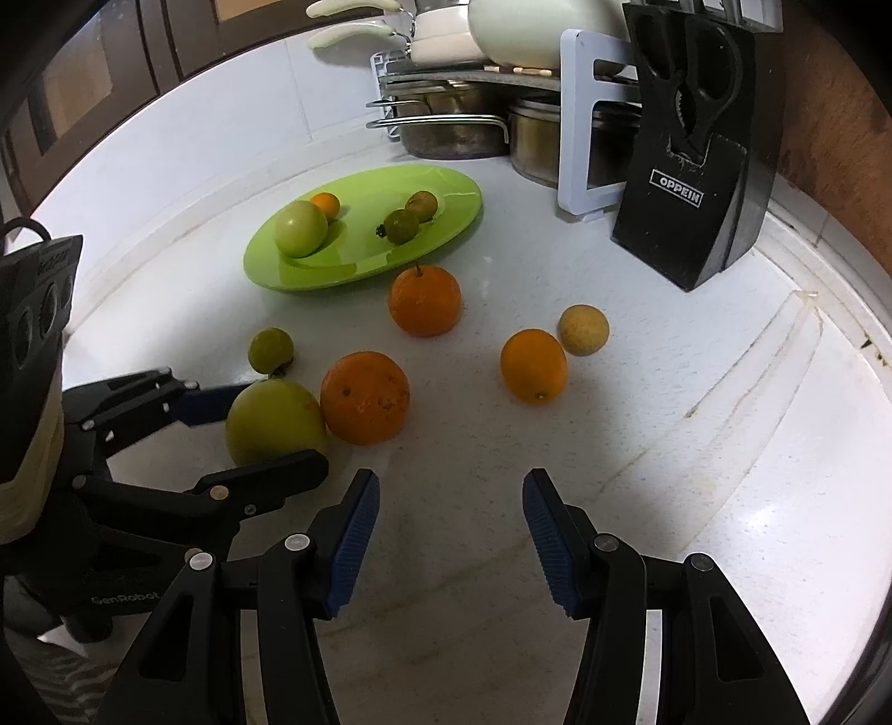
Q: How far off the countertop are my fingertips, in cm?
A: 2.0 cm
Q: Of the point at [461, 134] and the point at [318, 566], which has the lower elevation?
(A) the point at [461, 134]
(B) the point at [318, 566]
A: (A)
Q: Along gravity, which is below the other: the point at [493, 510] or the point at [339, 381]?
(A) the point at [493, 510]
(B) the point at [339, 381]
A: (A)
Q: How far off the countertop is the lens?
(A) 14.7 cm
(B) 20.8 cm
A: (A)
